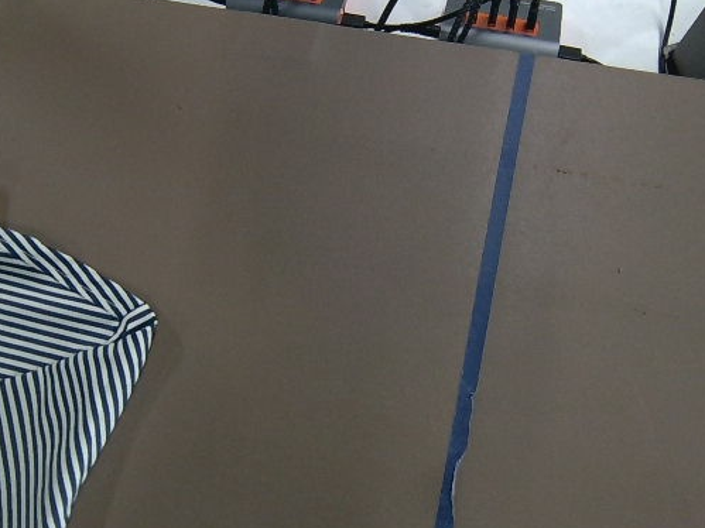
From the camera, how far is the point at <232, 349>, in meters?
The depth is 0.387 meters.
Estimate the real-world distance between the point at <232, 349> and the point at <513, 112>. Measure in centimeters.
It comes to 23.1 centimeters.
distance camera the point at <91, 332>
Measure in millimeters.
It's roughly 390 millimeters from the lens.
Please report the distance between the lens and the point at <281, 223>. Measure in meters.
That's 0.407 meters.
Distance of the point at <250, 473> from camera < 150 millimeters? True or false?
False.
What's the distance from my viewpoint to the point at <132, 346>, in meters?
Looks like 0.384 meters.
